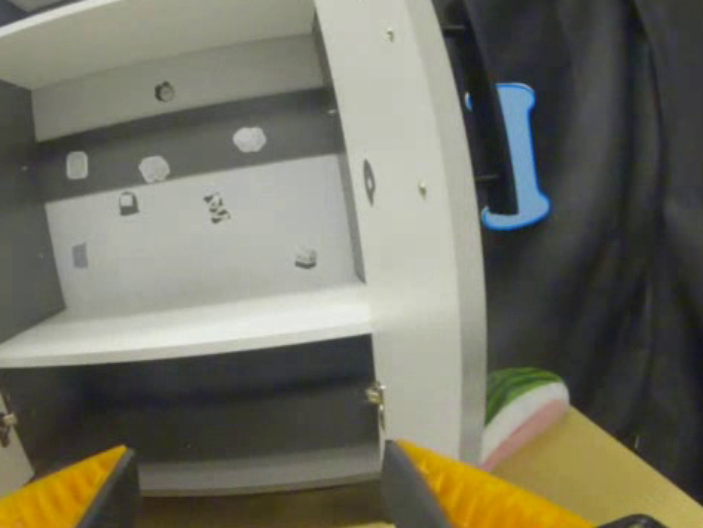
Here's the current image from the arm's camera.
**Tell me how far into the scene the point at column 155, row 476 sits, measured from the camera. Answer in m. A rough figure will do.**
Roughly 0.56 metres.

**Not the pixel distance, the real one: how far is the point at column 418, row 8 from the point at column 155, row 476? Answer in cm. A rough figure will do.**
Estimated: 67 centimetres.

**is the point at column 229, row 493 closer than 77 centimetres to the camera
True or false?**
true

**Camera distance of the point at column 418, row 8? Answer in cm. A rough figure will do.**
20 centimetres or so.

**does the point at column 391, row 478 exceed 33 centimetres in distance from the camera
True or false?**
false

